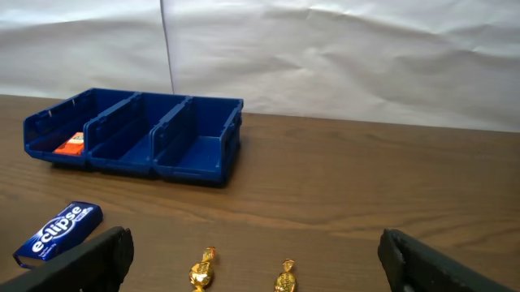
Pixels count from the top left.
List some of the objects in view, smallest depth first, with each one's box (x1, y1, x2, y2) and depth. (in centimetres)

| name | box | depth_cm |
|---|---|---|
| gold wrapped candy | [189, 247, 215, 292] | 25.6 |
| blue gum pack | [13, 201, 103, 268] | 28.1 |
| blue plastic bin | [24, 88, 243, 182] | 41.9 |
| orange snack packet | [54, 132, 84, 156] | 41.9 |

